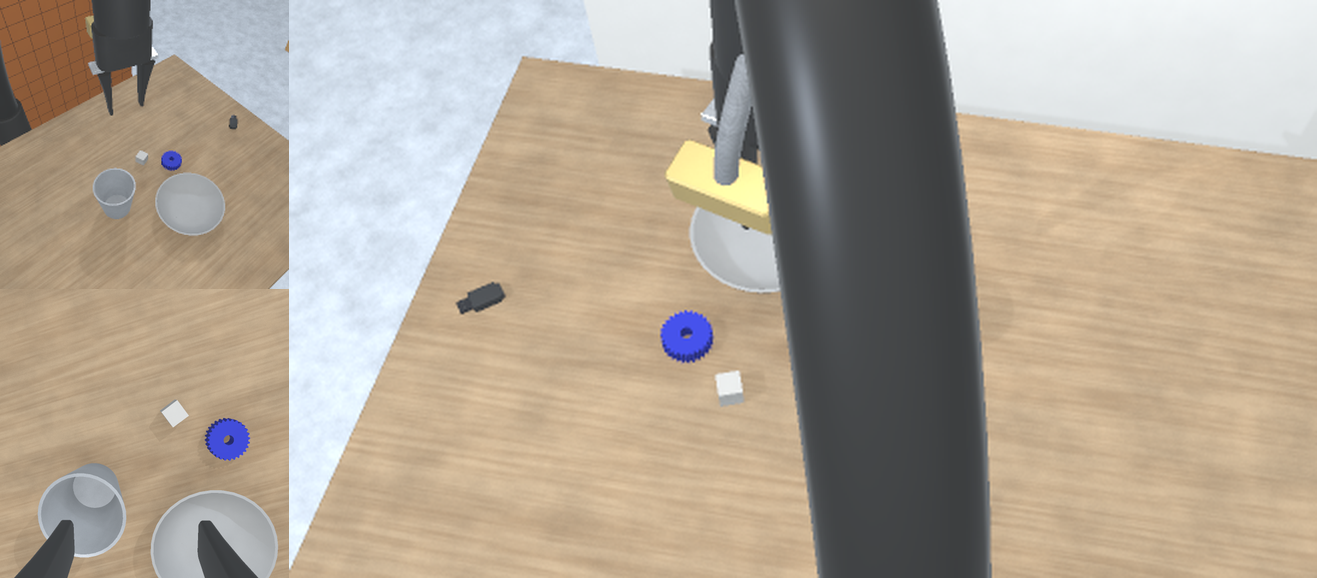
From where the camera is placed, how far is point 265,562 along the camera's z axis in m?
0.331

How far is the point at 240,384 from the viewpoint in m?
0.325

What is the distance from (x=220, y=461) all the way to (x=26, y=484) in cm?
22.8

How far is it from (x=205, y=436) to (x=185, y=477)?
5.4cm

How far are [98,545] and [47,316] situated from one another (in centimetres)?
24.4

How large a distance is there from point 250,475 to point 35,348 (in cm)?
28.1

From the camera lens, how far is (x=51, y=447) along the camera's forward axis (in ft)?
1.084

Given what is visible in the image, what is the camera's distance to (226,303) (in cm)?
31.2

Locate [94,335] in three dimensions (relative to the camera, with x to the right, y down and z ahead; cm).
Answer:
(-5.5, -10.7, 31.3)

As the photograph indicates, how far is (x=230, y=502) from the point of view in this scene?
330mm

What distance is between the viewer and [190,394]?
326 millimetres

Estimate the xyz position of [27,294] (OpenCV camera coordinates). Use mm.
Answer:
(-126, -149, 305)

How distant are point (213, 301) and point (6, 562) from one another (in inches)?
15.29

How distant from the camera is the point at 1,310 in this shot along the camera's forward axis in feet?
1.005

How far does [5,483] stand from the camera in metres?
0.336

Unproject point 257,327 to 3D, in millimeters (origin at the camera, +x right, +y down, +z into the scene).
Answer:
(120, -113, 317)

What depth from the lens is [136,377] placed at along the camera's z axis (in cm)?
32.1

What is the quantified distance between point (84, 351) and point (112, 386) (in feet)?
0.162
